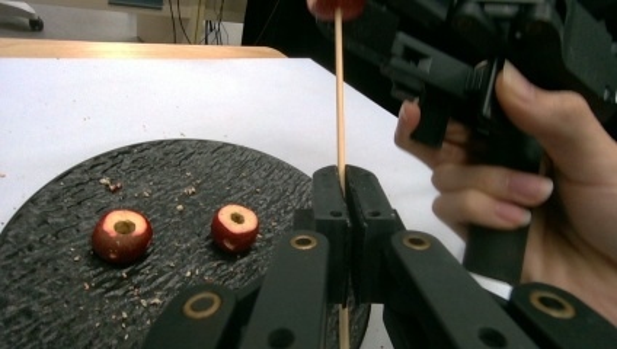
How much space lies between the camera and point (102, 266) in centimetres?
17.1

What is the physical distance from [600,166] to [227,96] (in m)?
0.358

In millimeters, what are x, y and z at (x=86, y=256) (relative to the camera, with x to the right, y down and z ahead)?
(-120, 45, 170)

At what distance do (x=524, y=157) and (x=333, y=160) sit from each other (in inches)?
8.90

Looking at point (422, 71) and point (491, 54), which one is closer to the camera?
point (491, 54)

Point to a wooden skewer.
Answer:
(339, 93)

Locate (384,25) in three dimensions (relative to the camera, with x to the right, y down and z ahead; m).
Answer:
(0.037, -0.071, 0.150)

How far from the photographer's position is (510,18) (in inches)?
4.47

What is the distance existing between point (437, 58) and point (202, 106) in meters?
0.268

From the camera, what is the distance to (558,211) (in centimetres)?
14.2

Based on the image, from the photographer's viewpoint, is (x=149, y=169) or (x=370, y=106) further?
(x=370, y=106)

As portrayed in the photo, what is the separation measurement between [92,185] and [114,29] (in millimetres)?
1914

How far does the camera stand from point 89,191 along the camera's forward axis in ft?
0.650

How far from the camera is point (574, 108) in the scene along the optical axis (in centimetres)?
11.2

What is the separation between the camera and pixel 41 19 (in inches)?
59.62

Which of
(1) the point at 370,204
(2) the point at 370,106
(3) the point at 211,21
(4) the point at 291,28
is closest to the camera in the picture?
(1) the point at 370,204

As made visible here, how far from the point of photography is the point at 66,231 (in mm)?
174

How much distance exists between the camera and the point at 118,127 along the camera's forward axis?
28.1 centimetres
